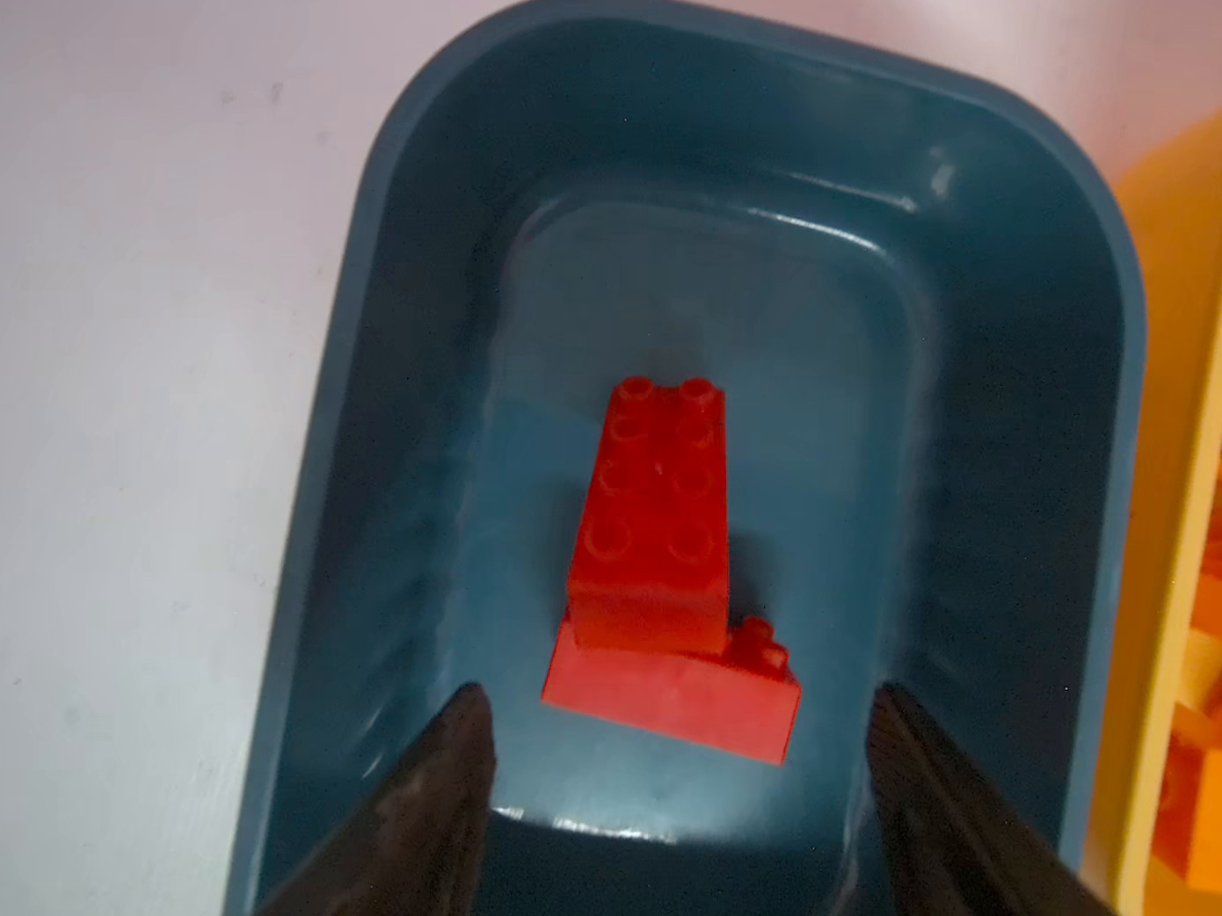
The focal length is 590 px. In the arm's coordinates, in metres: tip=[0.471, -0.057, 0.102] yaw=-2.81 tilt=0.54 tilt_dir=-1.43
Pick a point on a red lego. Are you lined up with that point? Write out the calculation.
Red lego: at (650, 566)
Where the gripper would land: (644, 586)
Error right in the image ≈ -0.002 m
Error up in the image ≈ 0.019 m
Image right, in the arm's axes = (cos(yaw), sin(yaw)) = (cos(-2.81), sin(-2.81)) = (-0.946, -0.326)
Image up, in the arm's axes = (-sin(yaw), cos(yaw)) = (0.326, -0.946)
Move = error right · image right + error up · image up = -0.002 · (-0.946, -0.326) + 0.019 · (0.326, -0.946) = (0.008, -0.017) m
Target = tip + move = (0.471, -0.057) + (0.008, -0.017) = (0.479, -0.074) m
Length of the move = √(0.008² + (-0.017)²) = 0.019 m
Lined up (within 0.02 m)? 0.019 < 0.02, so yes
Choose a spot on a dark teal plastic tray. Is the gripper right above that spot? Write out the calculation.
Dark teal plastic tray: at (661, 189)
Where the gripper would land: (644, 586)
Error right in the image ≈ 0.004 m
Error up in the image ≈ 0.111 m
Image right, in the arm's axes = (cos(yaw), sin(yaw)) = (cos(-2.81), sin(-2.81)) = (-0.946, -0.326)
Image up, in the arm's axes = (-sin(yaw), cos(yaw)) = (0.326, -0.946)
Move = error right · image right + error up · image up = 0.004 · (-0.946, -0.326) + 0.111 · (0.326, -0.946) = (0.032, -0.106) m
Target = tip + move = (0.471, -0.057) + (0.032, -0.106) = (0.503, -0.163) m
Length of the move = √(0.032² + (-0.106)²) = 0.111 m
Lined up (within 0.02 m)? 0.111 ≥ 0.02, so no
